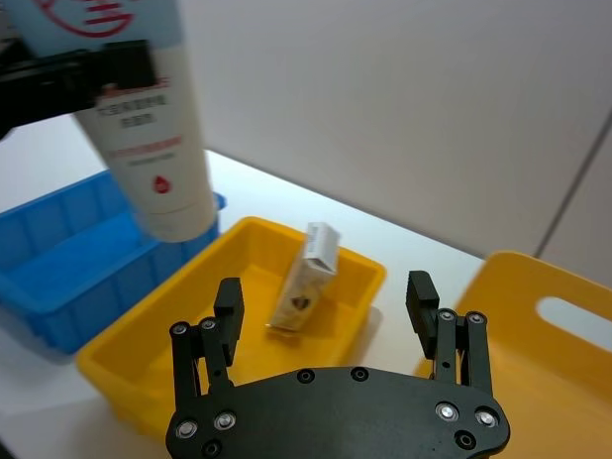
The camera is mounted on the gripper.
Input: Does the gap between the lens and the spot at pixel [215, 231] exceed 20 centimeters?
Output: yes
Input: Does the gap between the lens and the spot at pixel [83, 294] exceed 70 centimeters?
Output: no
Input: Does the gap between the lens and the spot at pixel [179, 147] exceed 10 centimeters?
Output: yes
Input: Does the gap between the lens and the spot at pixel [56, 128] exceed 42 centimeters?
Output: yes
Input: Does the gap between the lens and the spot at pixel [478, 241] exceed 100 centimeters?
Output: no
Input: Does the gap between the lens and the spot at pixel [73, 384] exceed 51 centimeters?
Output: no
